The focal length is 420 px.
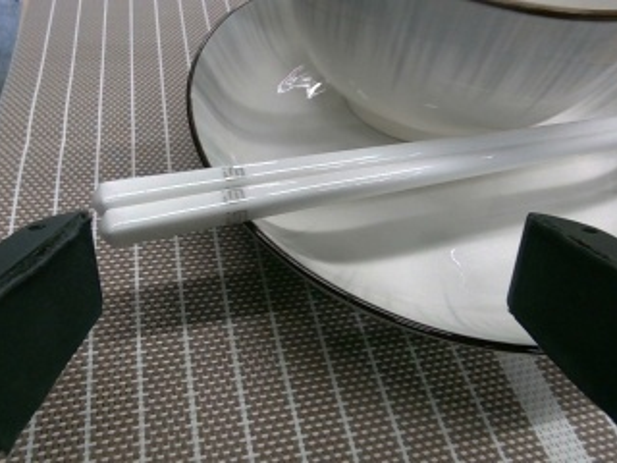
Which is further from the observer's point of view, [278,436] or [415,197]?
[415,197]

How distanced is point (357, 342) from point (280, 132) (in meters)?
0.08

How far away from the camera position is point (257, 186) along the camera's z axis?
0.10 metres

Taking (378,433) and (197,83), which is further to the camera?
(197,83)

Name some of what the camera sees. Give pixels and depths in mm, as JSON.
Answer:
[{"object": "bowl", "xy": [465, 58], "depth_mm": 105}, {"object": "saucer plate", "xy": [448, 280], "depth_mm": 129}, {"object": "striped placemat", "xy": [159, 384], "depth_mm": 106}]

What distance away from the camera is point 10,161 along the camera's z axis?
13.9cm

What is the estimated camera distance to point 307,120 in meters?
0.17

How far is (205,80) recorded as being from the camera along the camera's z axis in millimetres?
138

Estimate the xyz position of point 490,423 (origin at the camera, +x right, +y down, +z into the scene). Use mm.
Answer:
(48, 51, 115)

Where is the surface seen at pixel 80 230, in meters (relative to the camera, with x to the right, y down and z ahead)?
(-0.042, 0.000, 0.074)

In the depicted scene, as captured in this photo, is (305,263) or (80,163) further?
(80,163)

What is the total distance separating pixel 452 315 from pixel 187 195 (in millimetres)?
77

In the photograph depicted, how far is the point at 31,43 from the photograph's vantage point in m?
0.18

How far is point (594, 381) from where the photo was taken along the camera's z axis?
7.1 centimetres

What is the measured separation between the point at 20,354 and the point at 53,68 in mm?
160

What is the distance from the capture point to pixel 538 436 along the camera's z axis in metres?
0.12

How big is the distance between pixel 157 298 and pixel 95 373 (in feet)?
0.08

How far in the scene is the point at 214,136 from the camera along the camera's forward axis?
0.13 metres
